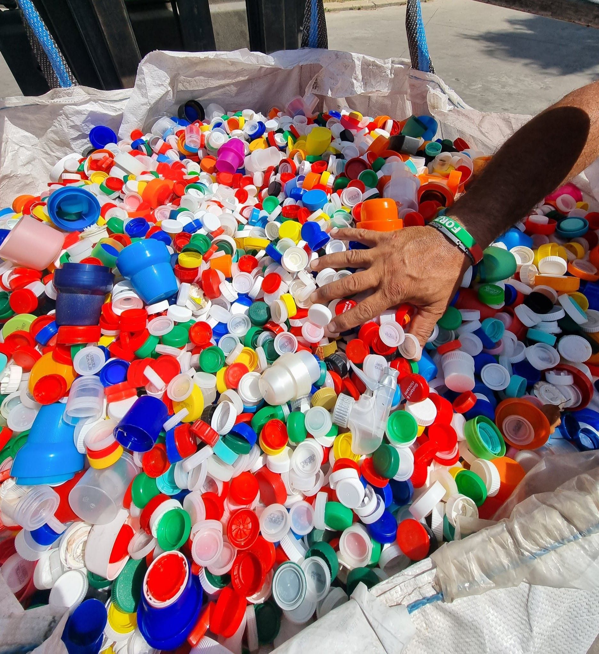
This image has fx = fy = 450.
I'm trying to figure out if the blue bottle cap at (171, 617) or the blue plastic cup at (48, 451) is closer to the camera. Which? Answer in JSON.

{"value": "blue bottle cap"}

Range to the red bottle cap at (166, 577) in inches? Answer in JSON.

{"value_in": 13.6}

Distance of the white flip-top cap at (105, 547) from the lens in inches? Answer in JSON.

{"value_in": 14.7}

Distance from the blue bottle cap at (171, 617) to the white flip-top cap at (105, 547) in inches? Answer in JSON.

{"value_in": 3.3}

Is the spot at (527, 420) in front of the green bottle cap at (129, 585), as seen from the camera? Answer in JSON.

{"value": false}

